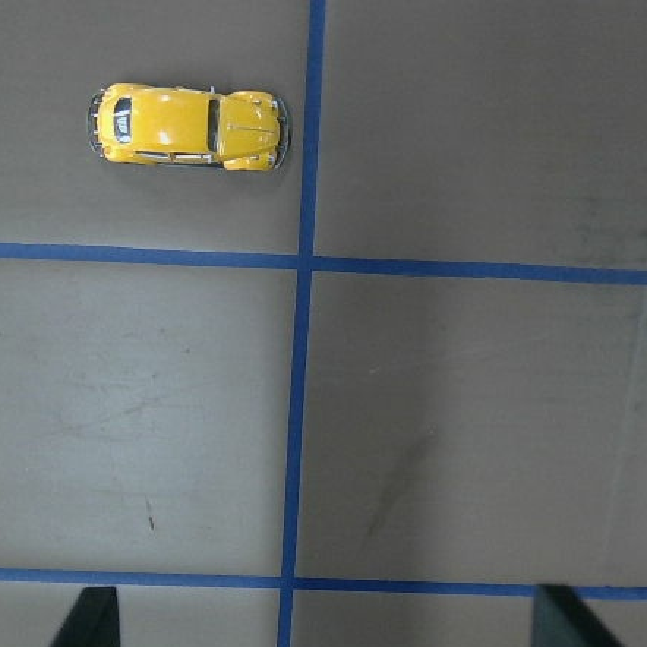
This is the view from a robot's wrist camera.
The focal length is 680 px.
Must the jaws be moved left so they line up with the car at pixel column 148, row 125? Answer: yes
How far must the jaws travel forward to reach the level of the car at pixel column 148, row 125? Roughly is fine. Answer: 26 cm
